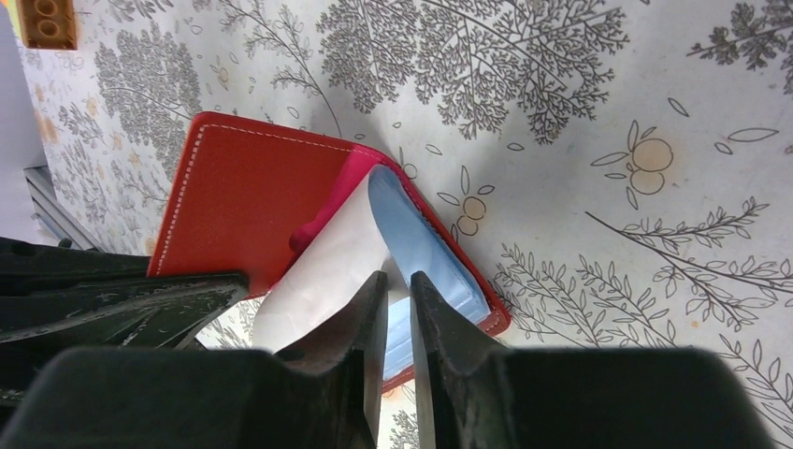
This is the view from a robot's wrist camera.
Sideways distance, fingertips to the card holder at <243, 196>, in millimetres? That's 59 millimetres left.
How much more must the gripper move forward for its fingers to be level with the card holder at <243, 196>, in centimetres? Approximately 3 centimetres.
